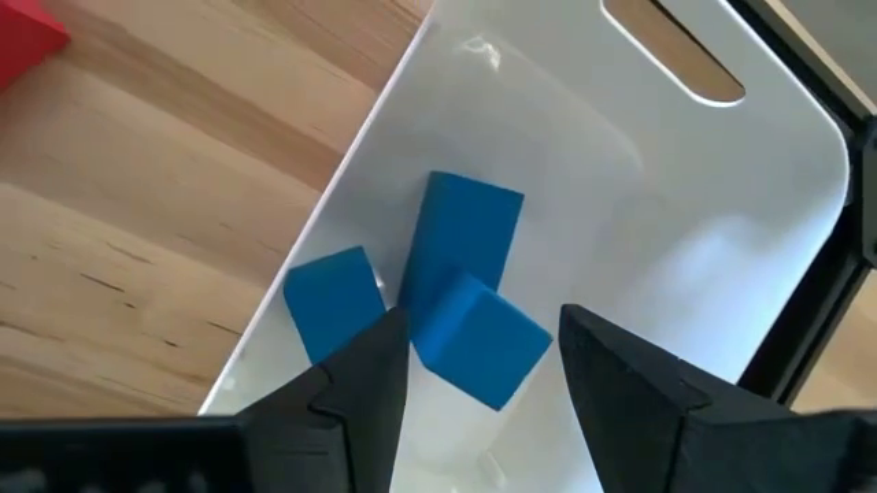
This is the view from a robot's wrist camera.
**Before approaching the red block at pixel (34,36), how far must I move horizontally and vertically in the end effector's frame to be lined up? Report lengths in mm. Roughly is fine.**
131 millimeters to the left, 68 millimeters up.

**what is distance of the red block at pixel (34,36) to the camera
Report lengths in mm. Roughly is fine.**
Around 129 millimeters.

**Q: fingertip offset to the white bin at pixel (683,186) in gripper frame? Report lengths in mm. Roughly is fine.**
95 millimeters to the right, 12 millimeters up, 100 millimeters forward.

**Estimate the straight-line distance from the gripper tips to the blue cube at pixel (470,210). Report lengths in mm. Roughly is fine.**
Around 64 millimeters.

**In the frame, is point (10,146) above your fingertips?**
Yes.

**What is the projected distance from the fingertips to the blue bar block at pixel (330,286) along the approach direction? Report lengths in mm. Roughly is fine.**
Around 42 millimeters.

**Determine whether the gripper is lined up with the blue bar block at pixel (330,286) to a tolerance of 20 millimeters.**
No.

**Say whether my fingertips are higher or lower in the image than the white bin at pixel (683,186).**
Lower.

